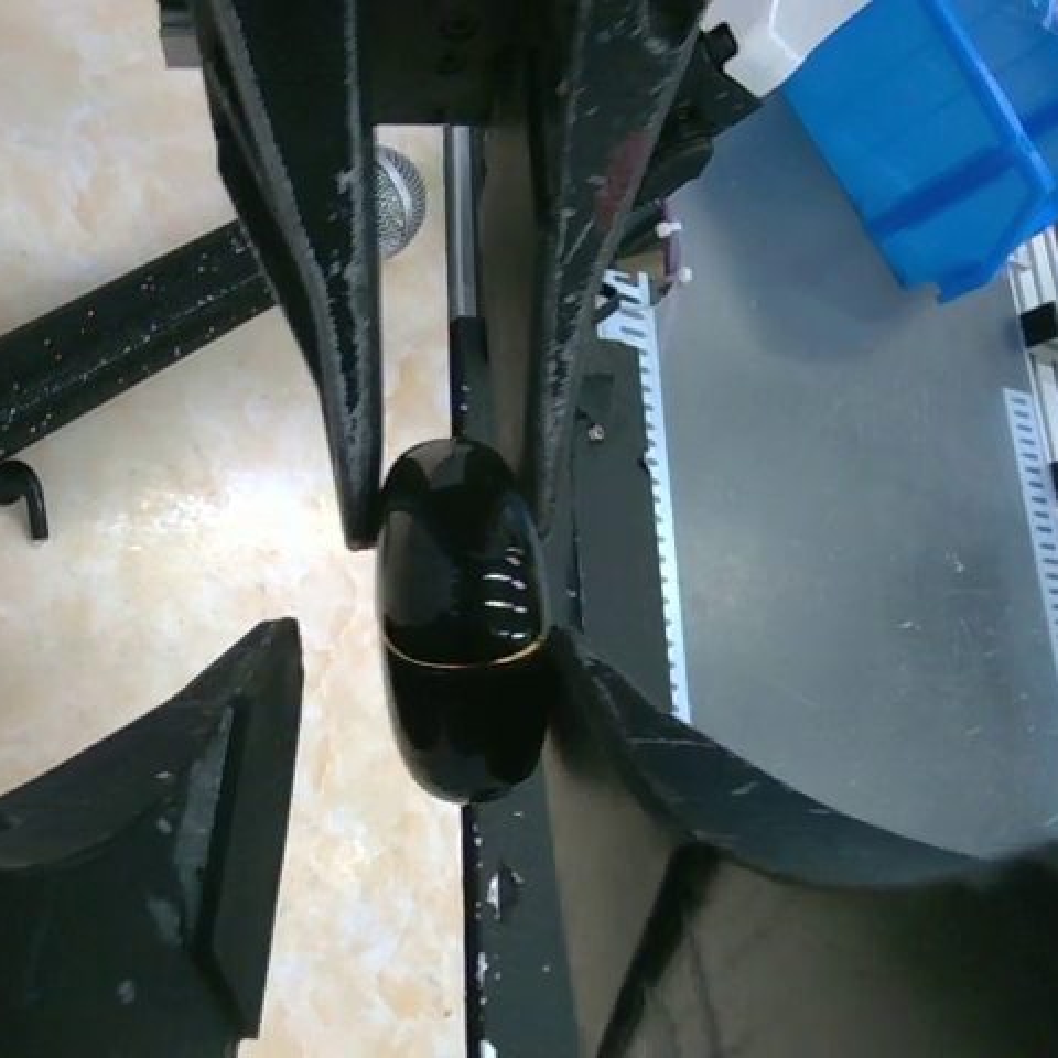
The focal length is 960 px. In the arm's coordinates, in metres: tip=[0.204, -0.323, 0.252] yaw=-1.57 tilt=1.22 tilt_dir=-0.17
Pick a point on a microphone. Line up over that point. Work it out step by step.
Microphone: pixel (16, 386)
Where the gripper would land: (412, 652)
Error right in the picture: about -0.060 m
Error up in the picture: about 0.123 m
Picture right, in the arm's axes = (cos(yaw), sin(yaw)) = (cos(-1.57), sin(-1.57)) = (0.001, -1.000)
Picture up, in the arm's axes = (-sin(yaw), cos(yaw)) = (1.000, 0.001)
Move = error right * picture right + error up * picture up = -0.060 * (0.001, -1.000) + 0.123 * (1.000, 0.001) = (0.123, 0.060) m
Target = tip + move = (0.204, -0.323) + (0.123, 0.060) = (0.327, -0.263) m
Length of the move = sqrt(0.123^2 + 0.060^2) = 0.137 m
Already lined up (within 0.02 m)? 0.137 >= 0.02, so no
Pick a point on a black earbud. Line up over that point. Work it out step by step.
Black earbud: pixel (9, 479)
Where the gripper would land: (412, 652)
Error right in the picture: about -0.058 m
Error up in the picture: about 0.098 m
Picture right, in the arm's axes = (cos(yaw), sin(yaw)) = (cos(-1.57), sin(-1.57)) = (0.001, -1.000)
Picture up, in the arm's axes = (-sin(yaw), cos(yaw)) = (1.000, 0.001)
Move = error right * picture right + error up * picture up = -0.058 * (0.001, -1.000) + 0.098 * (1.000, 0.001) = (0.098, 0.058) m
Target = tip + move = (0.204, -0.323) + (0.098, 0.058) = (0.302, -0.265) m
Length of the move = sqrt(0.098^2 + 0.058^2) = 0.114 m
Already lined up (within 0.02 m)? 0.114 >= 0.02, so no
